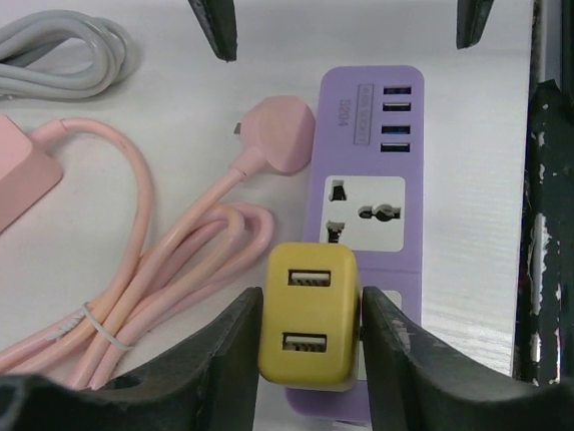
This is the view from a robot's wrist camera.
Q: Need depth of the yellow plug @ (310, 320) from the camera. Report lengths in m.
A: 0.117 m.
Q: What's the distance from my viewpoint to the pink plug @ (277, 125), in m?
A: 0.204 m.
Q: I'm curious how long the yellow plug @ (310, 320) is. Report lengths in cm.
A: 4.0 cm.
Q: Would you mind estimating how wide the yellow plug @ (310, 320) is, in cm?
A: 2.6 cm.
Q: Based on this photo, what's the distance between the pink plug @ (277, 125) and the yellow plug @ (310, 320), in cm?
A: 11.6 cm.
